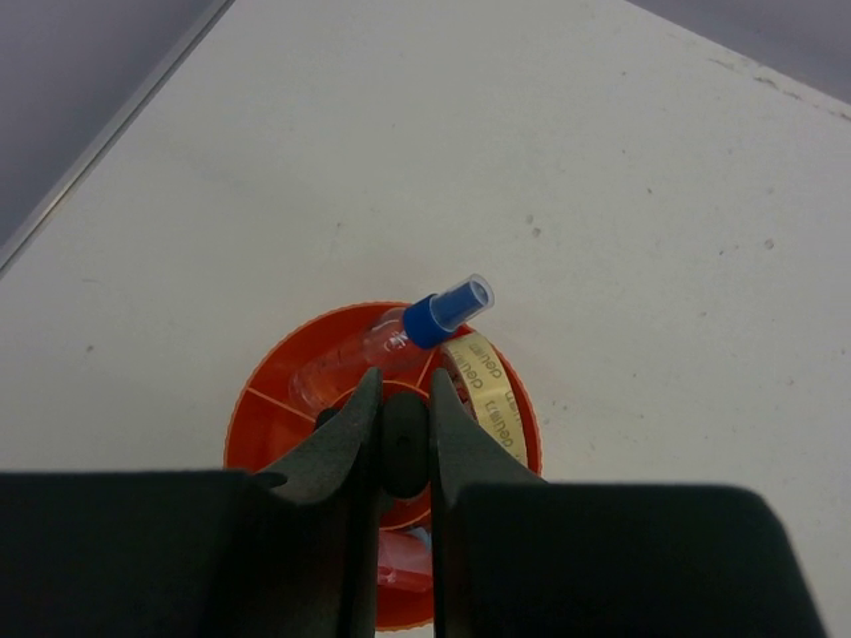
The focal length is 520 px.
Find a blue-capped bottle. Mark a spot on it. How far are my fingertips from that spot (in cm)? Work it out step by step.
Where the fingertips would meet: pixel (405, 408), depth ~ 14.8 cm
Blue-capped bottle: pixel (396, 344), depth ~ 24.4 cm
Forward = object depth - fingertip depth = 24.4 - 14.8 = 9.6 cm
Right of the fingertips ~ -0.9 cm
Down from the fingertips ~ -1.4 cm
Straight-line distance = sqrt(forward**2 + right**2 + down**2) = sqrt(9.6**2 + (-0.9)**2 + (-1.4)**2) = 9.7 cm
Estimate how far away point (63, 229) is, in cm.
35.8
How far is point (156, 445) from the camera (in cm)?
32.1
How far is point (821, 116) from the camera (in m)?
0.425
